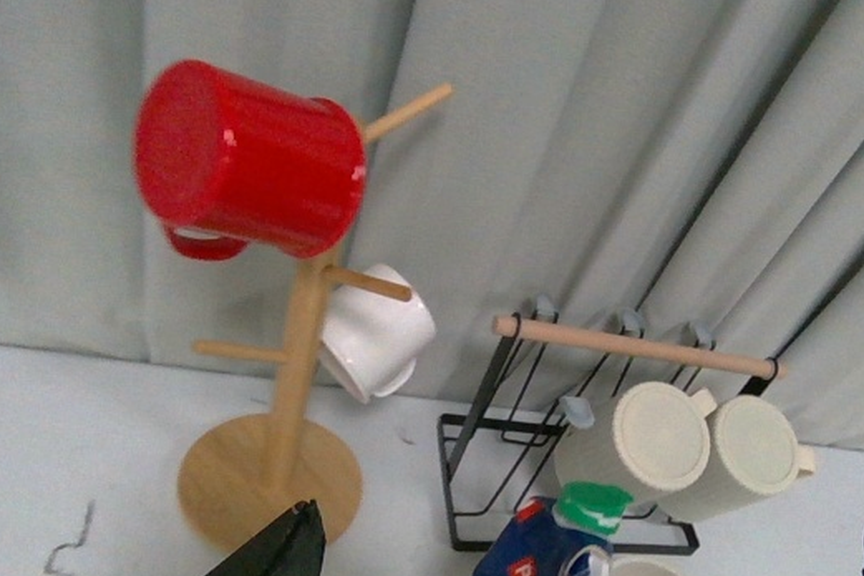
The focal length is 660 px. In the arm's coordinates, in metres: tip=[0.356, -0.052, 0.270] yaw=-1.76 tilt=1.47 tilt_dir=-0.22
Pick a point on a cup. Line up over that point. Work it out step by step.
Cup: pixel (373, 341)
Where the gripper would land: below the picture
Error right in the picture ≈ -0.042 m
Error up in the picture ≈ 0.272 m
Picture right, in the arm's axes = (cos(yaw), sin(yaw)) = (cos(-1.76), sin(-1.76)) = (-0.188, -0.982)
Picture up, in the arm's axes = (-sin(yaw), cos(yaw)) = (0.982, -0.188)
Move = error right * picture right + error up * picture up = -0.042 * (-0.188, -0.982) + 0.272 * (0.982, -0.188) = (0.275, -0.010) m
Target = tip + move = (0.356, -0.052) + (0.275, -0.010) = (0.631, -0.062) m
Length of the move = sqrt(0.275^2 + (-0.010)^2) = 0.275 m
Lined up before moving (within 0.02 m)? 0.275 >= 0.02, so no
